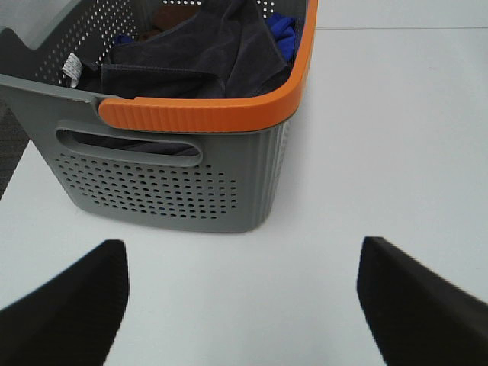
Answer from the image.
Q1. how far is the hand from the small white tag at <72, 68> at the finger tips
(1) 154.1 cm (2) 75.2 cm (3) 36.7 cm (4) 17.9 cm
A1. 3

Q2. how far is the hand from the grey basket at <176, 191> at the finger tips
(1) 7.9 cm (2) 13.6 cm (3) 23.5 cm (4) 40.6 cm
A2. 3

